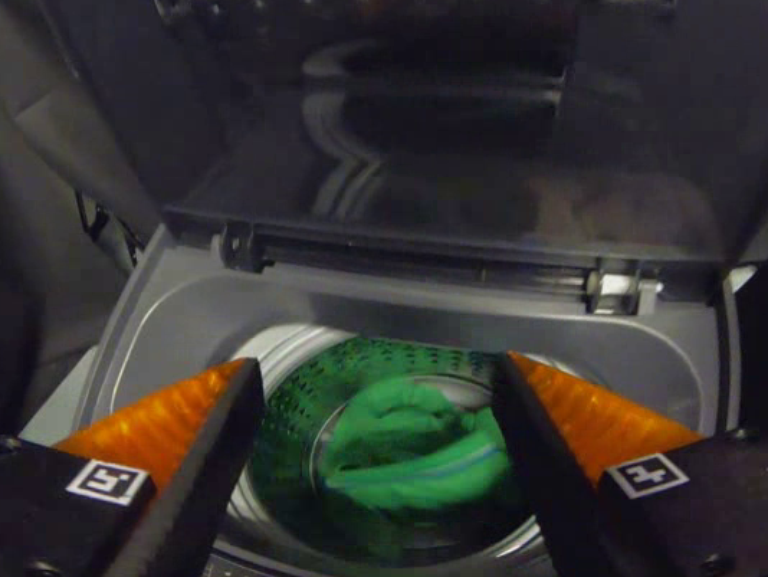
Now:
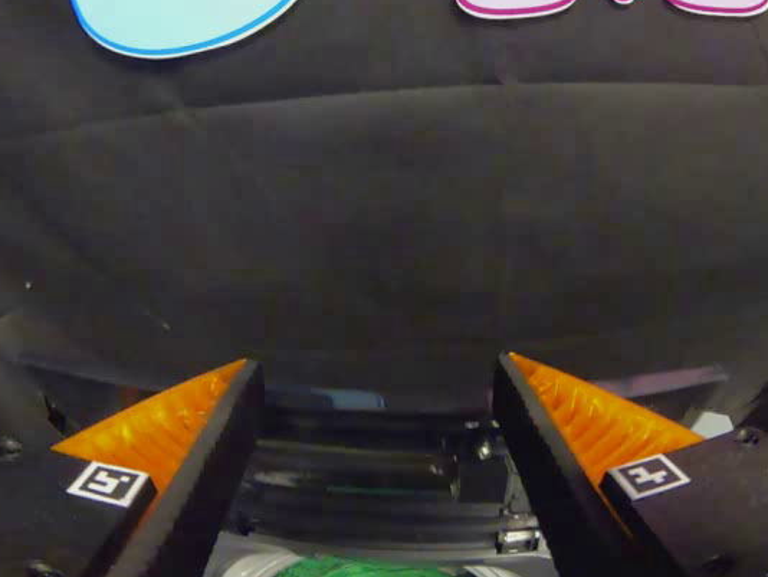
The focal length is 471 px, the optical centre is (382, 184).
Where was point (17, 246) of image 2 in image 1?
[57, 19]
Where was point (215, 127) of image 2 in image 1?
out of view
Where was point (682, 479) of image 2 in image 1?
on the gripper
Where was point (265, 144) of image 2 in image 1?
out of view
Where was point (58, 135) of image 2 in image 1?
out of view
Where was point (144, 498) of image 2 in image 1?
on the gripper
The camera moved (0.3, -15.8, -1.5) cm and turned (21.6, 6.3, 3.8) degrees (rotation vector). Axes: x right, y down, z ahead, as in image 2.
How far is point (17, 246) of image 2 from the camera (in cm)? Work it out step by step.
Match in image 1: (57, 19)
Lens distortion: too large to triangulate
Depth by eye ~ 58.8 cm
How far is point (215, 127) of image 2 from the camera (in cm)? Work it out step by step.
Match in image 1: out of view, so can't triangulate
Depth by eye ~ 46.7 cm
